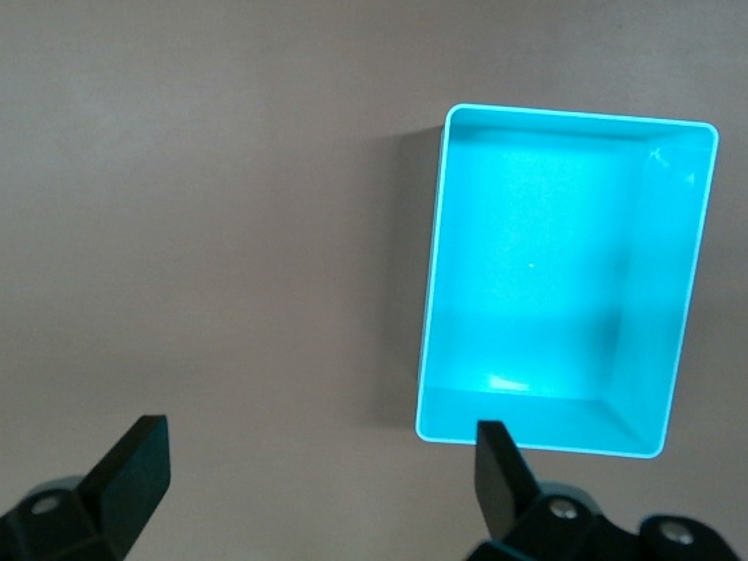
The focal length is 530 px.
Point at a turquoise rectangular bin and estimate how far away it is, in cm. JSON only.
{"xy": [570, 219], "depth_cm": 56.7}
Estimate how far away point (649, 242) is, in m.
0.549
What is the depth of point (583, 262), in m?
0.574
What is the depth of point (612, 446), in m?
0.509
